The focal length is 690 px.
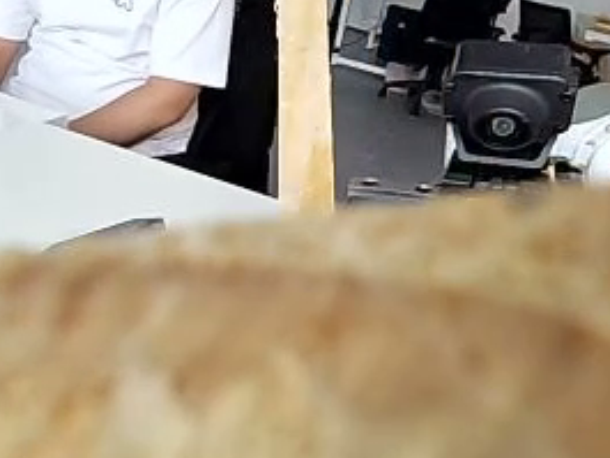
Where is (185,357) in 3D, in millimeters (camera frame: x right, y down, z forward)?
(-15, 17, 90)

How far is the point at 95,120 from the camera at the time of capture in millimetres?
1111

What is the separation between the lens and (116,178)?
0.751 meters

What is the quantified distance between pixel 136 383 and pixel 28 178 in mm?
672

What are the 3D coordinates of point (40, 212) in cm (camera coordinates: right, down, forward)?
(-24.9, -1.5, 65.0)

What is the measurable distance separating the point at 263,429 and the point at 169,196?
0.671 metres

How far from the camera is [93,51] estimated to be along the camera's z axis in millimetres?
1146

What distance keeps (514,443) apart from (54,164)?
0.733 meters

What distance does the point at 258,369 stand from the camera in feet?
0.289

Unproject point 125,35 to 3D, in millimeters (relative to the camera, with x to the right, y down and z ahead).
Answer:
(-296, -319, 1126)

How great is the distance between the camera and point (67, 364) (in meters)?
0.092

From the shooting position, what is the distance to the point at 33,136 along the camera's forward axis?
0.808 m

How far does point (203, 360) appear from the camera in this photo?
0.090 meters

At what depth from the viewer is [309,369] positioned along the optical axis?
0.088 metres

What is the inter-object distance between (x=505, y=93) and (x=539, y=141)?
0.027 m

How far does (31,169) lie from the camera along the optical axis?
2.389 feet
